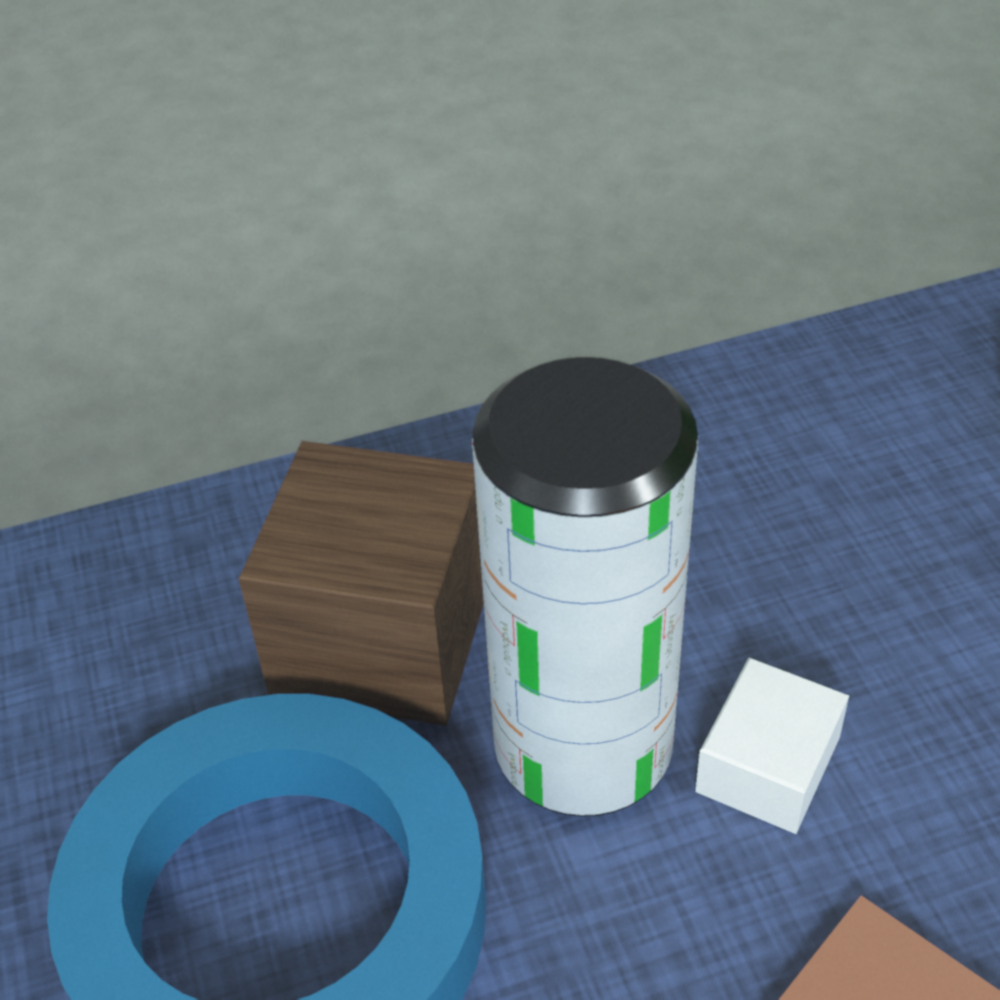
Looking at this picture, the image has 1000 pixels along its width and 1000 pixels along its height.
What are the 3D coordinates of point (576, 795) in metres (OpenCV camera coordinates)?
(0.021, 0.083, 0.410)

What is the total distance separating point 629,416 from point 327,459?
5.23 inches

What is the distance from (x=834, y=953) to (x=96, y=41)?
2536mm

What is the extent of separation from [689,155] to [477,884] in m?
2.025

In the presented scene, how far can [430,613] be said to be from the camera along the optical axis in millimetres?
406

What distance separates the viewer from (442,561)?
416 mm

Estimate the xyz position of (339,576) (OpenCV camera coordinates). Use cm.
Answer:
(-4.5, 2.2, 41.3)

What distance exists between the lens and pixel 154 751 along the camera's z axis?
16.32 inches

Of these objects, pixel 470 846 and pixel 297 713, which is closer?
pixel 470 846

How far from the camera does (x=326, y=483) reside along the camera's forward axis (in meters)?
0.439

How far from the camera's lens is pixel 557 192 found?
7.304ft

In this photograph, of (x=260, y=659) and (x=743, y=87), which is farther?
(x=743, y=87)

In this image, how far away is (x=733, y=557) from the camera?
488 millimetres

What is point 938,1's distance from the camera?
258.2 centimetres

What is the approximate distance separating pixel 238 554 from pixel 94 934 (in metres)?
0.154

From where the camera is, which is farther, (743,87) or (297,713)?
(743,87)

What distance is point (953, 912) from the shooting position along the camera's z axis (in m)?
0.397
